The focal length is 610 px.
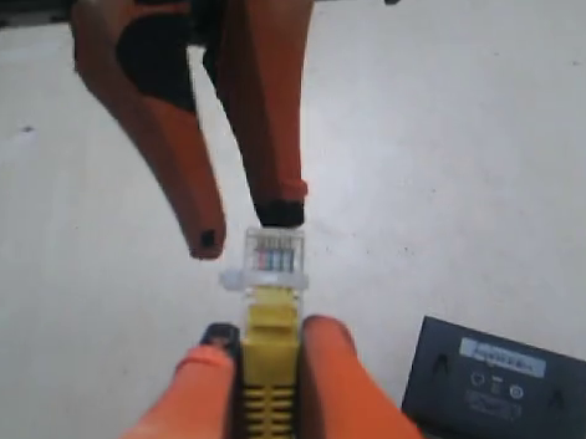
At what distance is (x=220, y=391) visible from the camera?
89 mm

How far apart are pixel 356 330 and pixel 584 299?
130 millimetres

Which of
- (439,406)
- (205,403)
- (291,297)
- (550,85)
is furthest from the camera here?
(550,85)

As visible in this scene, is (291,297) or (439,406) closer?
(291,297)

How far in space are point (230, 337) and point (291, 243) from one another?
0.023 metres

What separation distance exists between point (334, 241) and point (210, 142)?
0.133 meters

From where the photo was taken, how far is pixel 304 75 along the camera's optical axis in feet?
1.630

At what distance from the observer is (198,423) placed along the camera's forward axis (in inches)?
3.17

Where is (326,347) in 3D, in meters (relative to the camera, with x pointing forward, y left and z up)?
(0.105, -0.006, -0.022)

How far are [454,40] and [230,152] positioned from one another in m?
0.202

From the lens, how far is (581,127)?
0.427 meters

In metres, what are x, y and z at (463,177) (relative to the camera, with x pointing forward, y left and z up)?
(0.417, -0.115, 0.029)

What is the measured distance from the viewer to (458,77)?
0.471m

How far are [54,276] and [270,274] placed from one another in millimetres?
345

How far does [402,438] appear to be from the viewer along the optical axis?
0.079m

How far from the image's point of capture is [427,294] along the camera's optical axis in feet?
1.222

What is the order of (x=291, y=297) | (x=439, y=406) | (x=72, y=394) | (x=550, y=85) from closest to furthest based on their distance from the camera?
(x=291, y=297)
(x=439, y=406)
(x=72, y=394)
(x=550, y=85)

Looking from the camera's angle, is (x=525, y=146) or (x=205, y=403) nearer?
(x=205, y=403)

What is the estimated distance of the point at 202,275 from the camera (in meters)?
0.403

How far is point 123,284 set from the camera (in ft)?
1.336

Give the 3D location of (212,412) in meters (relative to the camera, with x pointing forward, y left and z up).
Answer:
(0.084, 0.011, -0.026)

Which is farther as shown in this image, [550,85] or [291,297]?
[550,85]

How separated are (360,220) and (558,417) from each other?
164 mm
